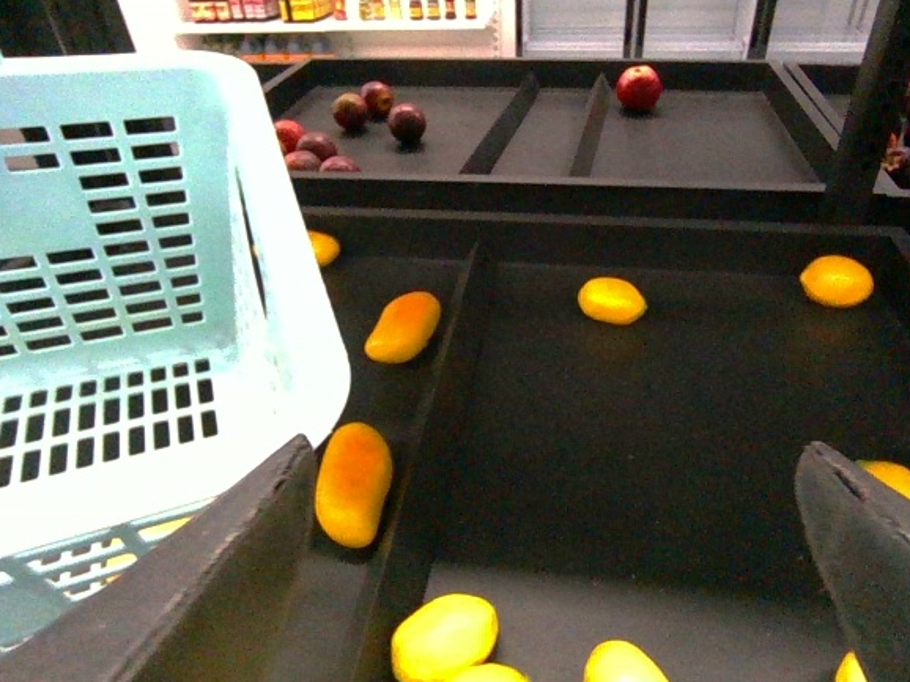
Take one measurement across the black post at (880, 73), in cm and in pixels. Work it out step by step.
True size ≈ 5.5 cm
Opposite edges: (862, 67), (907, 82)
Size in the image = sqrt((907 - 862)^2 + (82 - 67)^2) = 47 px
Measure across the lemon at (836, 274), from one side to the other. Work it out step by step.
True size ≈ 6.7 cm
Opposite edges: (836, 255), (836, 306)
Size in the image = 306 - 255 = 51 px
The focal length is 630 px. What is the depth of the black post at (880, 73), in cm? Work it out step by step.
Distance from the camera = focal length * true size / size in the image = 630 * 5.5 / 47 = 73.7 cm
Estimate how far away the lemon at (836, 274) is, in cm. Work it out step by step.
Distance from the camera = focal length * true size / size in the image = 630 * 6.7 / 51 = 82.8 cm
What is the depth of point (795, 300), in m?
0.84
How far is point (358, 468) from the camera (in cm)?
56.0
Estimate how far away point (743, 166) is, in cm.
115.2
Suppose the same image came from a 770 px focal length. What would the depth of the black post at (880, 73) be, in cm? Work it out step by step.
Distance from the camera = focal length * true size / size in the image = 770 * 5.5 / 47 = 90.1 cm
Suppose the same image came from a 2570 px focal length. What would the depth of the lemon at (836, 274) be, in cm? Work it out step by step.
Distance from the camera = focal length * true size / size in the image = 2570 * 6.7 / 51 = 337.6 cm
